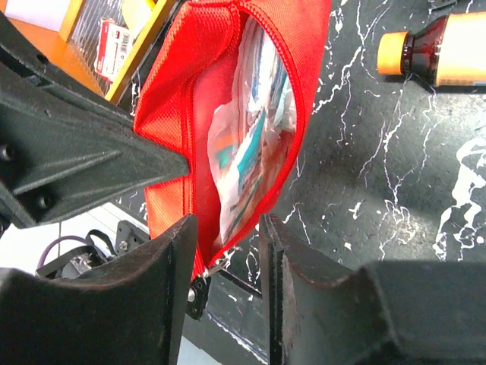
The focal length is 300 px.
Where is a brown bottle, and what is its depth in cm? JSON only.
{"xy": [446, 53], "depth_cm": 18.4}
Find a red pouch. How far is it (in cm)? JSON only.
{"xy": [190, 81], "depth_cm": 13.8}
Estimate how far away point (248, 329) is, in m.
0.360
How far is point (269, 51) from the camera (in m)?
0.139
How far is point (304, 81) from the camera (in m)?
0.128
